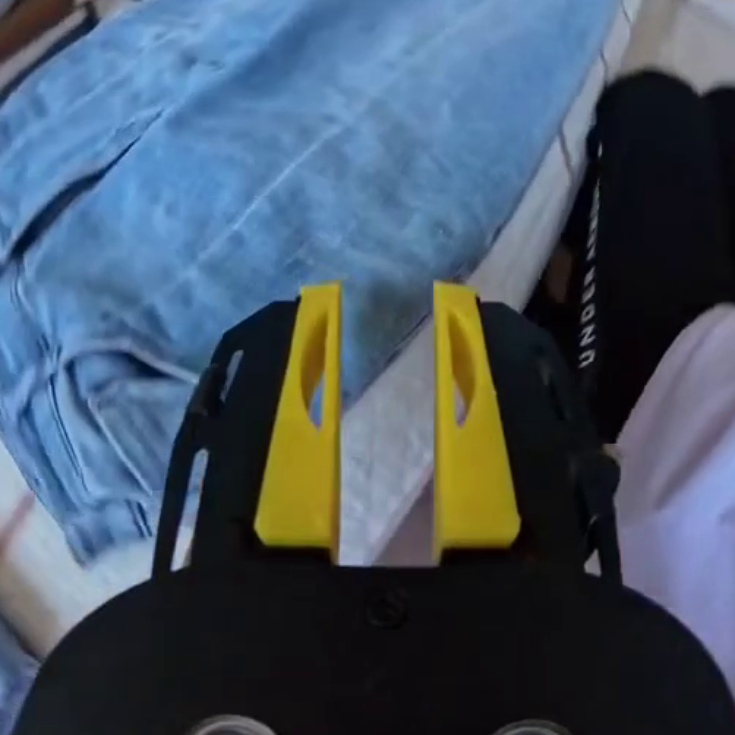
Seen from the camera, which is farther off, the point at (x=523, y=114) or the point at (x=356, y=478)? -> The point at (x=523, y=114)
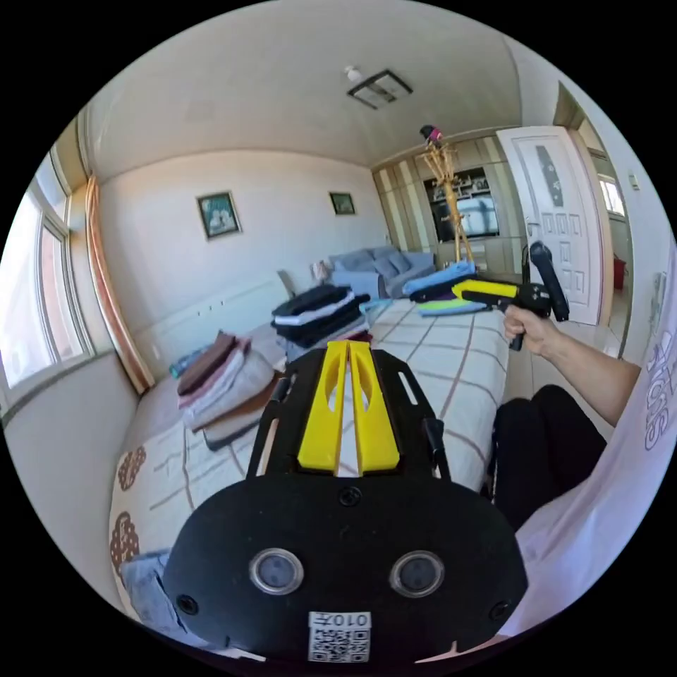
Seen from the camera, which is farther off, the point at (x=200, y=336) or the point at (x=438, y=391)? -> The point at (x=200, y=336)
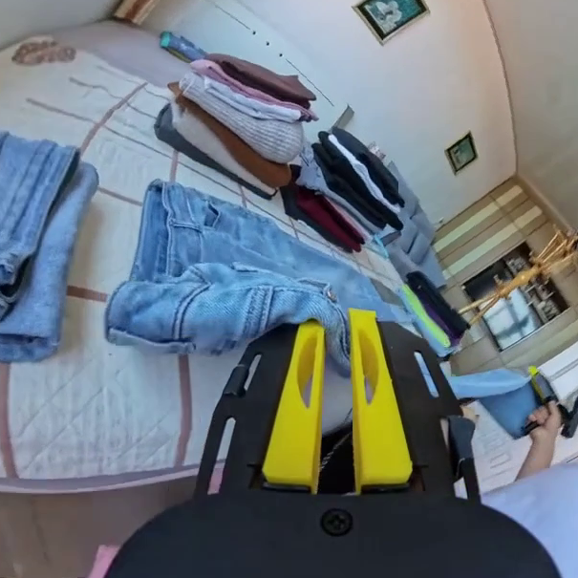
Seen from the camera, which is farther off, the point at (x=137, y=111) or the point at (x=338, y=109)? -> The point at (x=338, y=109)
